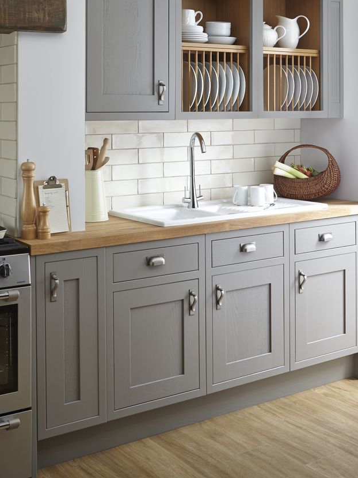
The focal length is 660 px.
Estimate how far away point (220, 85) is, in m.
3.654
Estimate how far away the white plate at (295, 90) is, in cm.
400.0
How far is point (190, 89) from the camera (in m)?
3.558
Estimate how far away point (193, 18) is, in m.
3.541
